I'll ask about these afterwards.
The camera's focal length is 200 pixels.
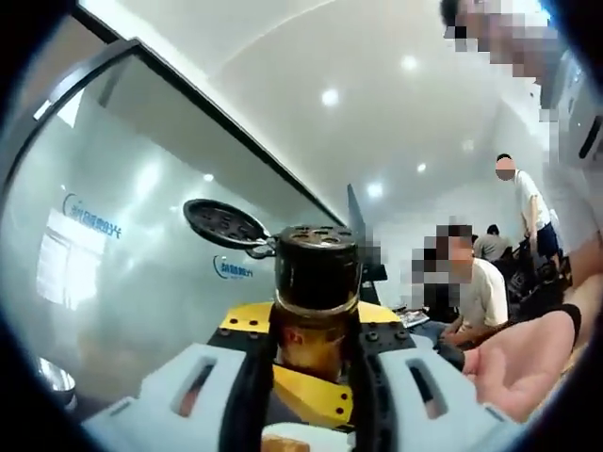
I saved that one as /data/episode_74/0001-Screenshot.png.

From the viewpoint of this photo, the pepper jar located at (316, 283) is 0.07 m away.
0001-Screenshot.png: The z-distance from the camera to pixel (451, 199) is 3.07 m.
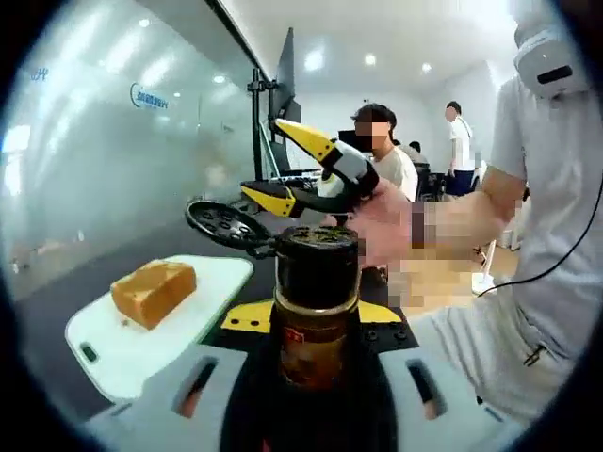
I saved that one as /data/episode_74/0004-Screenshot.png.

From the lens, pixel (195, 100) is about 0.86 m away.
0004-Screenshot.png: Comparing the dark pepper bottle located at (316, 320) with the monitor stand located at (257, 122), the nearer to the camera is the dark pepper bottle.
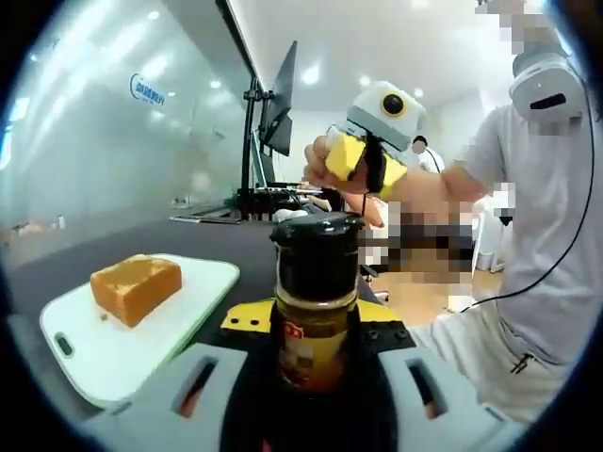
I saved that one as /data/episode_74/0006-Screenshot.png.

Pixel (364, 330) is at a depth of 0.08 m.
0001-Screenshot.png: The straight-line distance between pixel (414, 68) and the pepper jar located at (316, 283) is 1.83 m.
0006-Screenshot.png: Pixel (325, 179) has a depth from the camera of 0.25 m.
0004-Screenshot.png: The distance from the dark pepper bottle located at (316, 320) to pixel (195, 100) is 1.23 m.
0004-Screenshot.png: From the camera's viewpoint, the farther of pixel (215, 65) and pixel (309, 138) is pixel (215, 65).
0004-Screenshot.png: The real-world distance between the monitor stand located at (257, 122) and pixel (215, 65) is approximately 0.74 m.
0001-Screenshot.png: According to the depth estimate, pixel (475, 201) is 2.70 m from the camera.
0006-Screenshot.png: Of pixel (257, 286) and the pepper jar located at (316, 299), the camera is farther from pixel (257, 286).
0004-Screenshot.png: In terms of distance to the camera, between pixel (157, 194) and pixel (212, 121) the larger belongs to pixel (212, 121).
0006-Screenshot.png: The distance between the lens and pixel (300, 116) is 3.34 m.
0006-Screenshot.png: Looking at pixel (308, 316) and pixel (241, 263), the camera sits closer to pixel (308, 316).
